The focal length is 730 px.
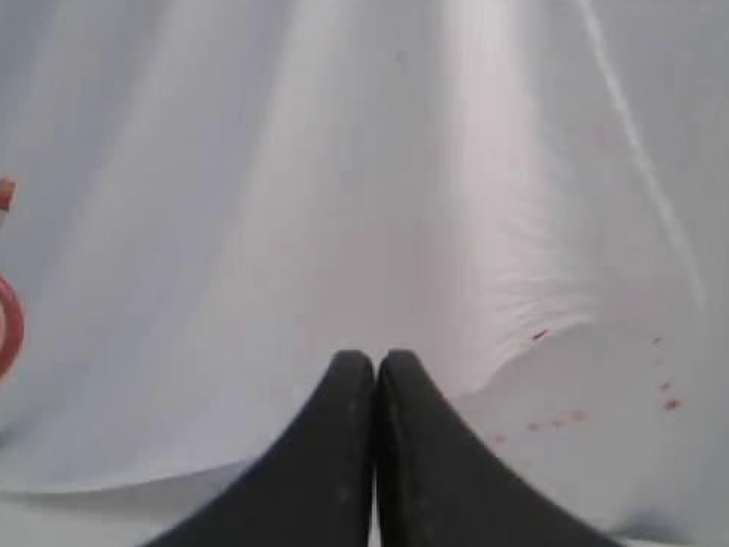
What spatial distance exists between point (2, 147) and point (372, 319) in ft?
1.699

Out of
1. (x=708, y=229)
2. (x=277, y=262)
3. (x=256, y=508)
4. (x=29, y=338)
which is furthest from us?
(x=29, y=338)

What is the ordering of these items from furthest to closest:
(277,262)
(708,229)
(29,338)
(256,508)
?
(29,338) > (277,262) > (708,229) > (256,508)

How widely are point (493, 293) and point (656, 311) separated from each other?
136 millimetres

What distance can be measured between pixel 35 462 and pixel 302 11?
707mm

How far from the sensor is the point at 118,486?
3.031 feet

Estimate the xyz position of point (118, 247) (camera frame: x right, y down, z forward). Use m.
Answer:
(-0.274, -0.029, 0.822)

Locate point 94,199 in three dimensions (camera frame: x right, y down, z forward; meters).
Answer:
(-0.302, -0.083, 0.824)

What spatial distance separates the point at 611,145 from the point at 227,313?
411 mm

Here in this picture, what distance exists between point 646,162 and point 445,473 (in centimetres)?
56.6

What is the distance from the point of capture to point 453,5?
0.579 metres

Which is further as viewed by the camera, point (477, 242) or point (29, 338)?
point (29, 338)

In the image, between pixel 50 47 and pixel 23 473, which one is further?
pixel 23 473

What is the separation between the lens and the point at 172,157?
755 millimetres

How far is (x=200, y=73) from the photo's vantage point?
2.337ft

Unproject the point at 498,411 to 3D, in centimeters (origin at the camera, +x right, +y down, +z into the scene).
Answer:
(13.1, 13.5, 73.4)

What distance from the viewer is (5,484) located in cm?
102.7

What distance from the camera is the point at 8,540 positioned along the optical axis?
0.891 m

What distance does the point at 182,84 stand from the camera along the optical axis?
0.726 meters

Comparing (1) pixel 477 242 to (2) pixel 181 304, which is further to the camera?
(2) pixel 181 304

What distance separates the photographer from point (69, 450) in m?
0.951

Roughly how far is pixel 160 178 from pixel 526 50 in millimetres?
399

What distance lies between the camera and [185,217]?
0.766 metres
